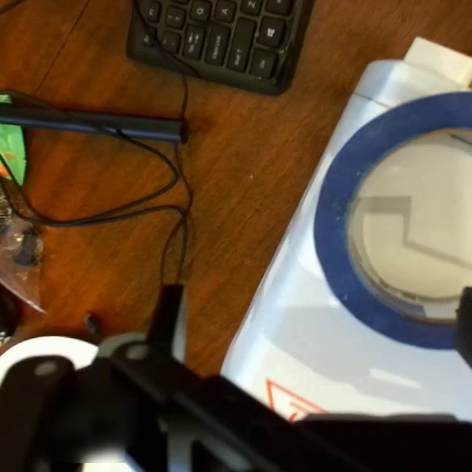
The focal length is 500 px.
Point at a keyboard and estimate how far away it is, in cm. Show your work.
Position in the image: (234, 38)
Endpoints: (126, 47), (301, 47)
Span in the image = 301 - 126 = 175 px
Real span ≈ 14.1 cm
Depth = focal length × real span / span in the image = 500 × 14.1 / 175 = 40.3 cm
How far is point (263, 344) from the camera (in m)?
0.282
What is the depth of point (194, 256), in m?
0.485
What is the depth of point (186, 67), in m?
0.408
